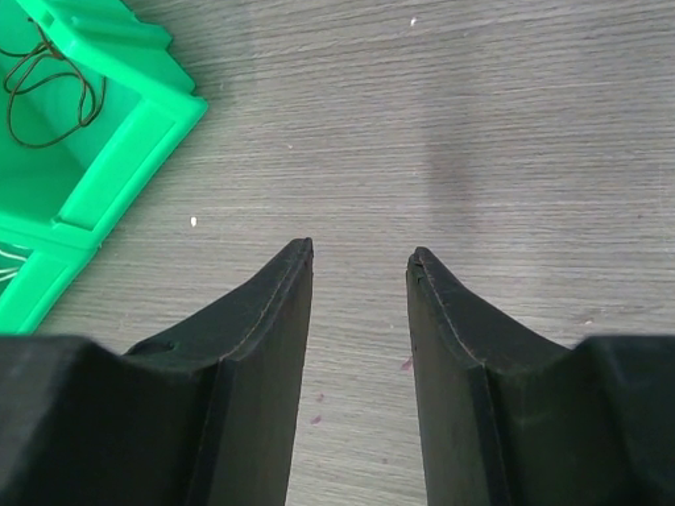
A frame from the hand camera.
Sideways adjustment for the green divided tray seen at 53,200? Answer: Left by 17.6 centimetres.
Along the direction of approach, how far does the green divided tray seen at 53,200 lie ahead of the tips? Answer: Approx. 10.1 centimetres.
